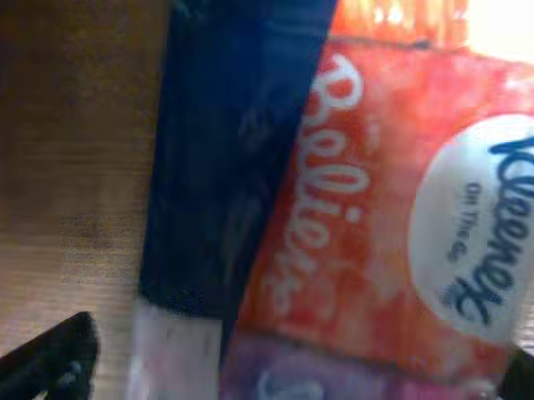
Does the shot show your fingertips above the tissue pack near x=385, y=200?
no
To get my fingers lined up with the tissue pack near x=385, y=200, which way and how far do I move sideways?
right 2.0 cm
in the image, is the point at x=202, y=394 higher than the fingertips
no
